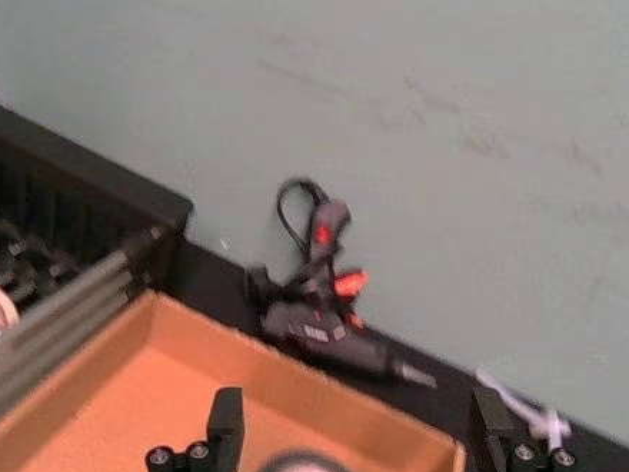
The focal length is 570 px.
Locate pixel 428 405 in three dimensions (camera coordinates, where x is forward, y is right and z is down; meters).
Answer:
(0.379, 0.077, 0.115)

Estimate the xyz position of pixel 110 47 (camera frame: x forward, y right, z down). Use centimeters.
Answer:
(41.6, -14.8, -13.7)

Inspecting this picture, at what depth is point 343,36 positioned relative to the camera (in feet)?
1.14

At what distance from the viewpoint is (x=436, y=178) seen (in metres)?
0.36

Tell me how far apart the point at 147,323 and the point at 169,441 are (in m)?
0.07

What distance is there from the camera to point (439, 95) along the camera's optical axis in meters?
0.34

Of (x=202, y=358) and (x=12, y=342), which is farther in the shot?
(x=202, y=358)

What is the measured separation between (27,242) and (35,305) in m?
0.05

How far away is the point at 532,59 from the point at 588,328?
7.18 inches

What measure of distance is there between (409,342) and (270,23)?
0.811 ft

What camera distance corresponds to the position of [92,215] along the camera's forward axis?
0.34 meters

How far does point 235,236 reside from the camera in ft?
1.45

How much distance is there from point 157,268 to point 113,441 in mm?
95

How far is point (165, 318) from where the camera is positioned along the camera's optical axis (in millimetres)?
338

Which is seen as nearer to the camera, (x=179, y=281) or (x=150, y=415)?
(x=150, y=415)

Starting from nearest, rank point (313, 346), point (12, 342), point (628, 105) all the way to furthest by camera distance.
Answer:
point (12, 342) → point (628, 105) → point (313, 346)

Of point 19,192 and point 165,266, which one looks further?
point 19,192

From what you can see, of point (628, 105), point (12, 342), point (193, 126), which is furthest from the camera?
point (193, 126)

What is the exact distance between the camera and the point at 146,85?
16.41 inches

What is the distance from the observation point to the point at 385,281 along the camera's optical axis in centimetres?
40.9

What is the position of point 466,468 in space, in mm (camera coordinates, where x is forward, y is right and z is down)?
(342, 94, 144)

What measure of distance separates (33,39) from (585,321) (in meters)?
0.45

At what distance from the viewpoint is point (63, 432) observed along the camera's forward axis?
28.8cm
